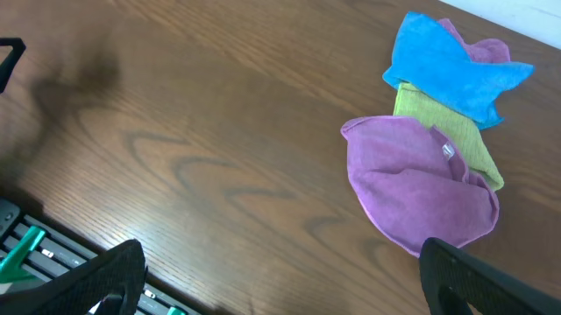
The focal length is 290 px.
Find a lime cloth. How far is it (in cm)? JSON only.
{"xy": [415, 105], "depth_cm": 49.3}
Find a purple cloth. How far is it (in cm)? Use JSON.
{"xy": [487, 52], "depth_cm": 51.3}
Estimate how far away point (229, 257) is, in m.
0.425
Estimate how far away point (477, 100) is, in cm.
47.2
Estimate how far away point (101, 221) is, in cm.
43.1
